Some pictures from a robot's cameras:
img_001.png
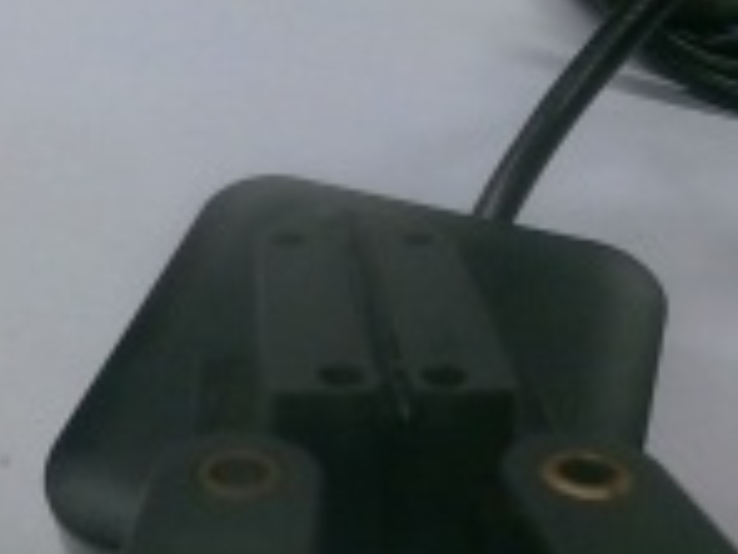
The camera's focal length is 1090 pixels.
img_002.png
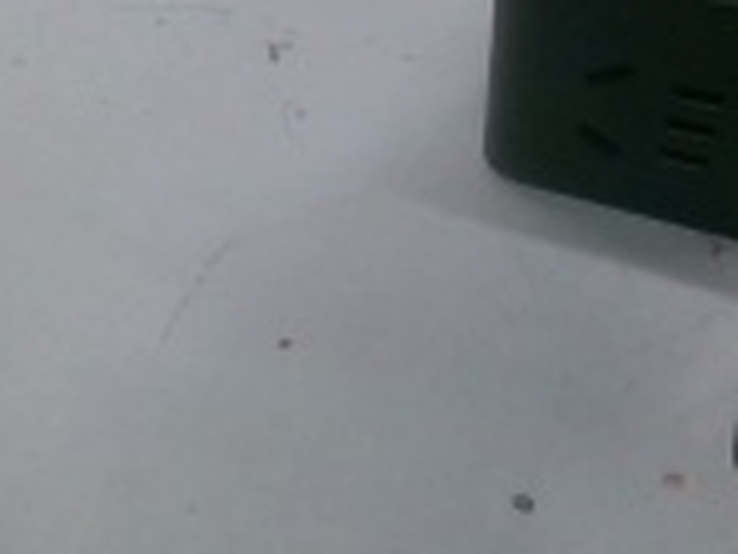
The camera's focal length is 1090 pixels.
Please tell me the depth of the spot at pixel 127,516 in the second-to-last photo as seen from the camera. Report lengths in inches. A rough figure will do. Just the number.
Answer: 4
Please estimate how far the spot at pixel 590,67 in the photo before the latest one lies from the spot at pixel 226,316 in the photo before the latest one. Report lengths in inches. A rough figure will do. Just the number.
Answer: 4
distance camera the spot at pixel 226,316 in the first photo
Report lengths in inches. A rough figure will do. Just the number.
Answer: 4
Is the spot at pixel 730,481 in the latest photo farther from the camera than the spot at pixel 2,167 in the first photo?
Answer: no
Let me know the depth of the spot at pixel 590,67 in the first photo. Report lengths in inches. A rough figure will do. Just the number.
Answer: 8
